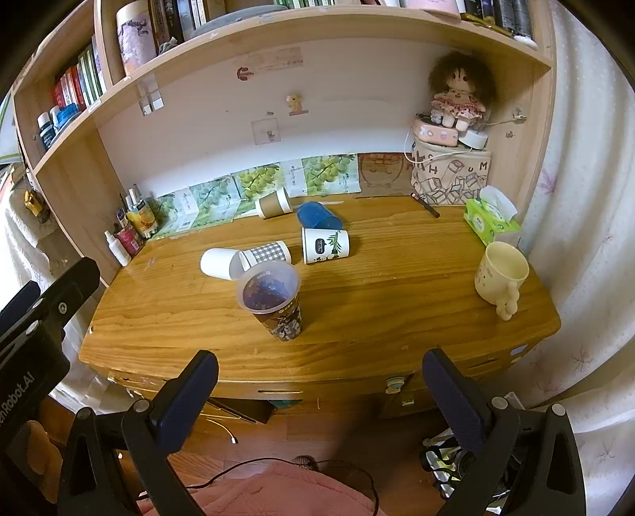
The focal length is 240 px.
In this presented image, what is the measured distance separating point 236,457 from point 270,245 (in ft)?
3.115

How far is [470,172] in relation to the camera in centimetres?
48.5

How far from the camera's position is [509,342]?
12.40 inches

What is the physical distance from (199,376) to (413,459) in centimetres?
102.9

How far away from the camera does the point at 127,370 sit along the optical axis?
1.187ft

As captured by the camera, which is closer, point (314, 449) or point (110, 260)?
point (110, 260)

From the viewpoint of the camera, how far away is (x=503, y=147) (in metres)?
0.400

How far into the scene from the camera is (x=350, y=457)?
787 millimetres

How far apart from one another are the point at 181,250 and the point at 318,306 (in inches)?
16.95

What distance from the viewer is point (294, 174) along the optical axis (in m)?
0.648

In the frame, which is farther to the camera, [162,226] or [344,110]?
[162,226]

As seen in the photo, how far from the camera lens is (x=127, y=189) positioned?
1.982ft

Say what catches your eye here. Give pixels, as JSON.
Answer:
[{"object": "upright cup", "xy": [273, 301]}]

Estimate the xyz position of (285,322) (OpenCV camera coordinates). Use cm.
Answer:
(-5.0, 5.8, 33.2)

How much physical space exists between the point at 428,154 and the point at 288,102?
0.366 meters

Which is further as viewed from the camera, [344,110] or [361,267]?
[344,110]

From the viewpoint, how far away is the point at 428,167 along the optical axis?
0.510m

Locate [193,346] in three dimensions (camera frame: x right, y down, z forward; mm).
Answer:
(-233, 120, 391)
